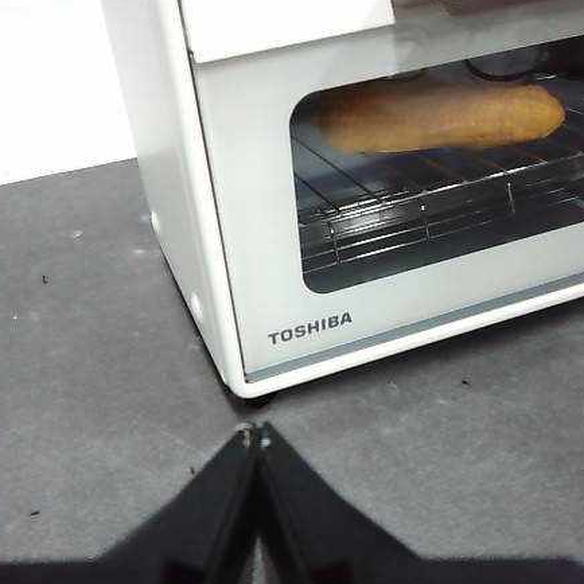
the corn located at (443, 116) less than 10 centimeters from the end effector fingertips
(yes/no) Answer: no
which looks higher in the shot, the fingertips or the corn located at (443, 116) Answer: the corn located at (443, 116)
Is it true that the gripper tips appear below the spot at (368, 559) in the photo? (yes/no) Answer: no
